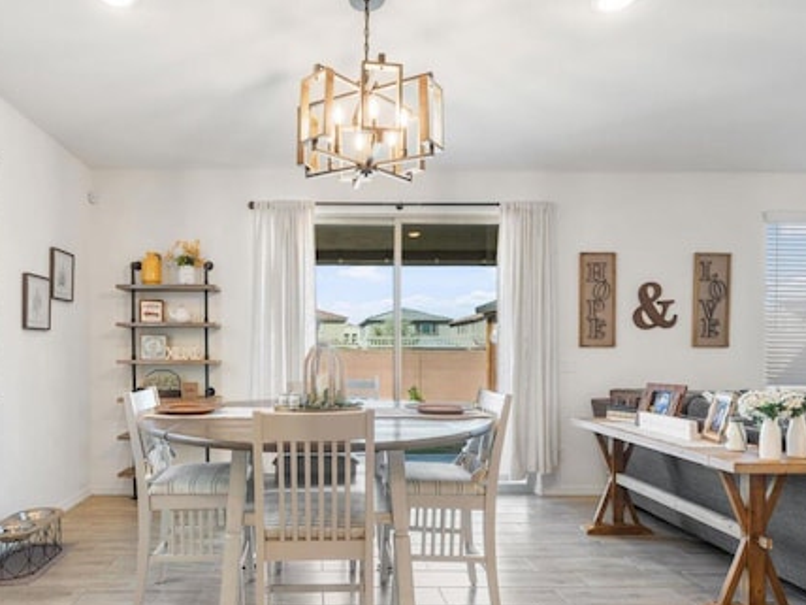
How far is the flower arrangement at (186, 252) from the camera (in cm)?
441.8
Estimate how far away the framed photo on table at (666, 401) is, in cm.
335.4
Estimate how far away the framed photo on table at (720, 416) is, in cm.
284.4
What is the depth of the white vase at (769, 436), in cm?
240.0
